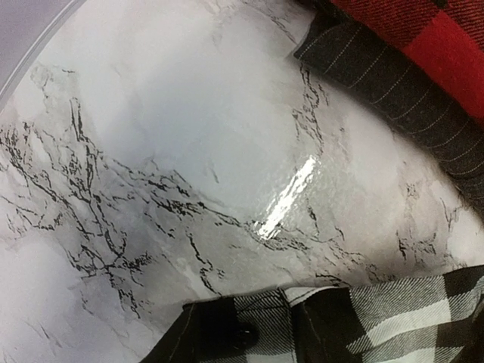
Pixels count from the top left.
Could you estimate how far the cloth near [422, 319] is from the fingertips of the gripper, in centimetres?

7.3cm

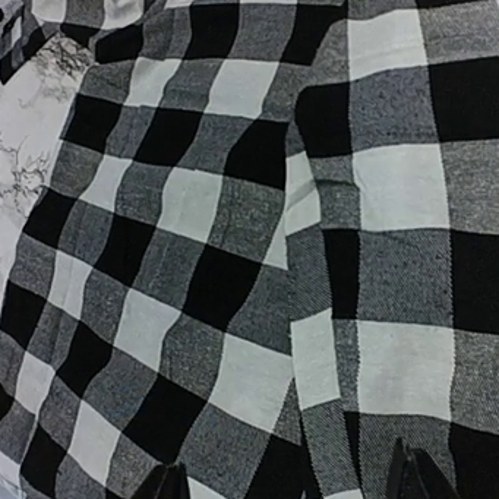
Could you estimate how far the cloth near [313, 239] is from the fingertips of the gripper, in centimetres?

14.5cm

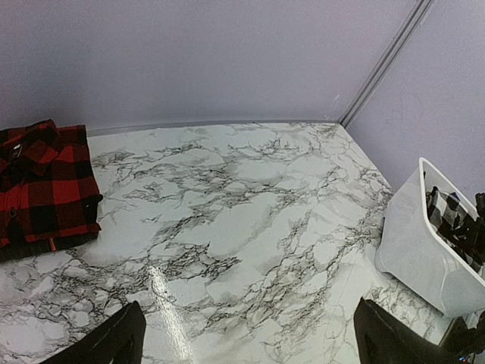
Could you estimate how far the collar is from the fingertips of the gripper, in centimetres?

39.4cm

